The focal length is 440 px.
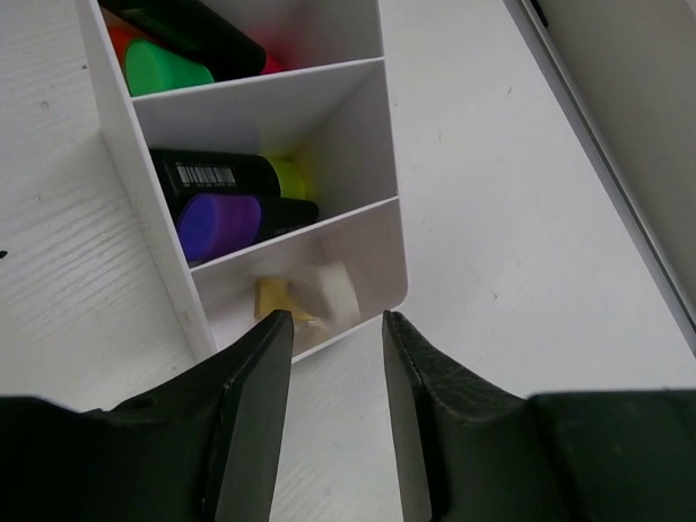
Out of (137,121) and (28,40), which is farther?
(28,40)

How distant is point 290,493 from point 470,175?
24.8 centimetres

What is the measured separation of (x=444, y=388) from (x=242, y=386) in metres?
0.038

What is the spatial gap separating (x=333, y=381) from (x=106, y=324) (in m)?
0.126

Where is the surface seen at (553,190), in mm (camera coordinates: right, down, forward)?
(175, -60, 374)

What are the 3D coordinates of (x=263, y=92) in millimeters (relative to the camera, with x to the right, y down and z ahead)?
(-29, -59, 155)

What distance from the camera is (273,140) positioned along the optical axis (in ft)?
0.691

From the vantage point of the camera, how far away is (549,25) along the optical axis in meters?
0.434

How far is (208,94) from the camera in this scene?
141 mm

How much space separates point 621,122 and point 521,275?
215 millimetres

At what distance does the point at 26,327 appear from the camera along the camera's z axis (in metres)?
0.200

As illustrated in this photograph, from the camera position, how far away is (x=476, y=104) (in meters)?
0.347

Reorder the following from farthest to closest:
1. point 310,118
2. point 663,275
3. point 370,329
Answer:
point 663,275 > point 370,329 > point 310,118

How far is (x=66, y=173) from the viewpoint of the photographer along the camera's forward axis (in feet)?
0.708

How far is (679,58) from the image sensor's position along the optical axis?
36.4 centimetres

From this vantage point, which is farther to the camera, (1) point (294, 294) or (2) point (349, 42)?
(1) point (294, 294)

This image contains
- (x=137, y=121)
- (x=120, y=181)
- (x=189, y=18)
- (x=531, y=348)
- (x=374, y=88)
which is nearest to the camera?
(x=137, y=121)

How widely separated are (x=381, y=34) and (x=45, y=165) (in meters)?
0.169

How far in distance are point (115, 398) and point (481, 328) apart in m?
0.235

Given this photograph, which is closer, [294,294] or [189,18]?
[189,18]

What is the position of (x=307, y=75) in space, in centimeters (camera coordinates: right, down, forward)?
(-1.4, -6.5, 15.6)

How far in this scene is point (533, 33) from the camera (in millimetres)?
408

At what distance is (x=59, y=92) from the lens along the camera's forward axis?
0.220m
